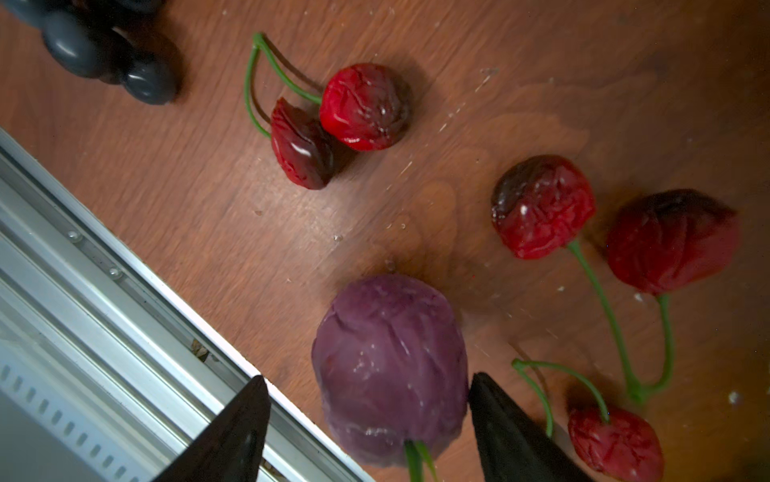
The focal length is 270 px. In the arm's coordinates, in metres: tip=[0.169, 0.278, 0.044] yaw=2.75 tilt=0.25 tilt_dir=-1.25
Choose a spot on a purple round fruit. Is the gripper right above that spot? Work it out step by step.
Purple round fruit: at (389, 366)
Spot straight below the gripper: (367, 389)
Error right in the picture ≈ 0.008 m
Error up in the picture ≈ 0.022 m
Picture right, in the arm's axes = (cos(yaw), sin(yaw)) = (cos(2.75), sin(2.75)) = (-0.924, 0.382)
Picture up, in the arm's axes = (-sin(yaw), cos(yaw)) = (-0.382, -0.924)
Move = error right × picture right + error up × picture up = 0.008 × (-0.924, 0.382) + 0.022 × (-0.382, -0.924) = (-0.016, -0.017) m
Goal = tip + move = (0.169, 0.278) + (-0.016, -0.017) = (0.153, 0.261) m
Distance to move = √((-0.016)² + (-0.017)²) = 0.023 m
Lined up (within 0.02 m)? 0.023 ≥ 0.02, so no
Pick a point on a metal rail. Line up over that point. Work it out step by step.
Metal rail: at (124, 292)
Spot straight below the gripper: (367, 389)
Error right in the picture ≈ -0.157 m
Error up in the picture ≈ -0.002 m
Picture right, in the arm's axes = (cos(yaw), sin(yaw)) = (cos(2.75), sin(2.75)) = (-0.924, 0.382)
Picture up, in the arm's axes = (-sin(yaw), cos(yaw)) = (-0.382, -0.924)
Move = error right × picture right + error up × picture up = -0.157 × (-0.924, 0.382) + (-0.002) × (-0.382, -0.924) = (0.146, -0.058) m
Goal = tip + move = (0.169, 0.278) + (0.146, -0.058) = (0.315, 0.220) m
Distance to move = √(0.146² + (-0.058)²) = 0.157 m
Lined up to begin with (within 0.02 m)? 0.157 ≥ 0.02, so no
